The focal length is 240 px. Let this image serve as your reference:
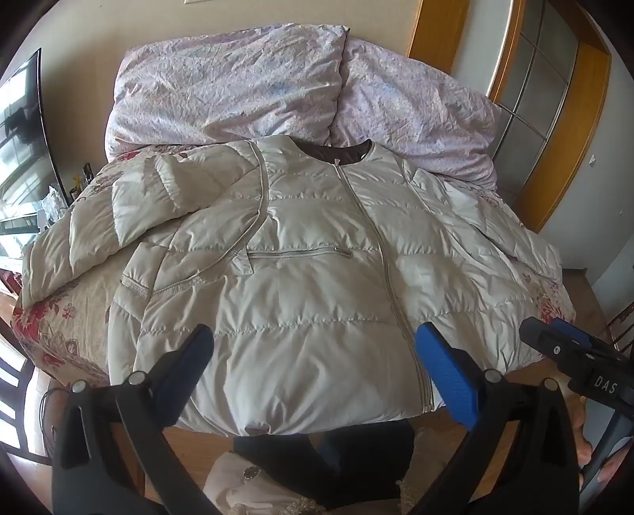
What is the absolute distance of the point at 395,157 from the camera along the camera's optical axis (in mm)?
523

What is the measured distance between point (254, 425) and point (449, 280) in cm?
27.5

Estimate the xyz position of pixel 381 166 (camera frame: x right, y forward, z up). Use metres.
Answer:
(0.145, 0.495, 0.201)

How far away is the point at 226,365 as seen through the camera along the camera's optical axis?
0.178 meters

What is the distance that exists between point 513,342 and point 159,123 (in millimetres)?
817

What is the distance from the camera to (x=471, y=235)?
0.367 m

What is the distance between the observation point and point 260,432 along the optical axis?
5.83 inches

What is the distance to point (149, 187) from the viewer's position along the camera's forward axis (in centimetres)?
29.6

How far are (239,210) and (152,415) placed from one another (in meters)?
0.284

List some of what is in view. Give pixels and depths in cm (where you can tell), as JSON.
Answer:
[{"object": "rumpled pink duvet", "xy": [277, 87], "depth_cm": 46.8}, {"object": "cream quilted puffer jacket", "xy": [309, 269], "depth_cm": 25.3}, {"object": "TV screen", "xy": [20, 151]}]

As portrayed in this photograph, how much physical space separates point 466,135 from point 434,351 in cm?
73.4

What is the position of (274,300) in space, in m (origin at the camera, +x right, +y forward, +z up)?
(-0.038, 0.223, -0.038)

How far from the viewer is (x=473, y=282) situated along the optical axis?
0.983 feet

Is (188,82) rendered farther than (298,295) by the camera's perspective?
Yes

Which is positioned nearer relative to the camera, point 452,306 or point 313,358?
point 313,358

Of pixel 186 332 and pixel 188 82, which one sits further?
pixel 188 82

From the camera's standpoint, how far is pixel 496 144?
1016 millimetres

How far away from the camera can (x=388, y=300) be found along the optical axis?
0.248m
